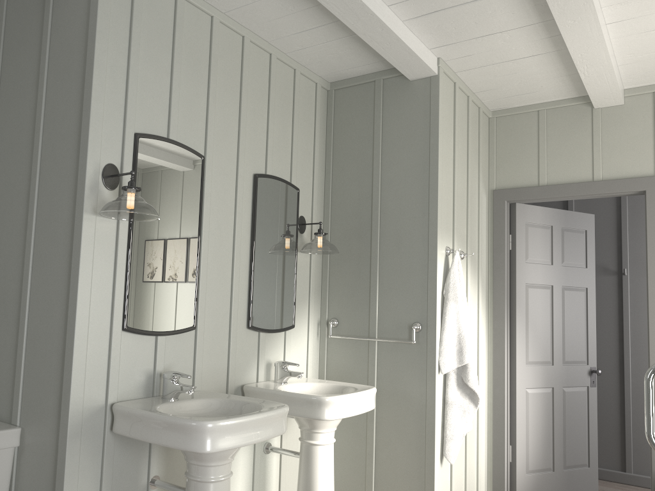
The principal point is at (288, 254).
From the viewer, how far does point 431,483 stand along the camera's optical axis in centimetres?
308

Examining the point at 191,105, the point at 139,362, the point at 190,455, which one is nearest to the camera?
the point at 190,455

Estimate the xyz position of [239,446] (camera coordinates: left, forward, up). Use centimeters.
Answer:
(18, 207, -70)

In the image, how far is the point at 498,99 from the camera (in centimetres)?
388

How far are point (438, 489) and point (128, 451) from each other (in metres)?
1.74

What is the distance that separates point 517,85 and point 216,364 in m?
2.60

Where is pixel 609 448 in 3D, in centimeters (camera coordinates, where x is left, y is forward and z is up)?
(-262, 461, -159)

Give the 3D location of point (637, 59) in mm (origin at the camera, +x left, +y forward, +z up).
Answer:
(-1985, 3208, 1108)

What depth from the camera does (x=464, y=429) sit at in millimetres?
3204

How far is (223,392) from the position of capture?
2.82 metres

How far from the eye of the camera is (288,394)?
8.91 ft

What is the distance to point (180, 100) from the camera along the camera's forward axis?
2.63 metres

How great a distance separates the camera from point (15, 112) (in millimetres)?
2575

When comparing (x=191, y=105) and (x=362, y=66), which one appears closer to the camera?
(x=191, y=105)

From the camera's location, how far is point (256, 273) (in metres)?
3.04

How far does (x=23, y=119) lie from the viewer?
8.29ft

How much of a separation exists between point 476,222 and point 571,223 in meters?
0.92

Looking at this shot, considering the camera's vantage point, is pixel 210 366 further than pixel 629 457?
No

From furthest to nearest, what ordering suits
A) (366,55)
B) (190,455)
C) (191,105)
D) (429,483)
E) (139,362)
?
1. (366,55)
2. (429,483)
3. (191,105)
4. (139,362)
5. (190,455)

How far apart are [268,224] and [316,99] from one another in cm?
98

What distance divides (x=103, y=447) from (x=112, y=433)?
0.20 ft

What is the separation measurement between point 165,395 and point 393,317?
1.47 m
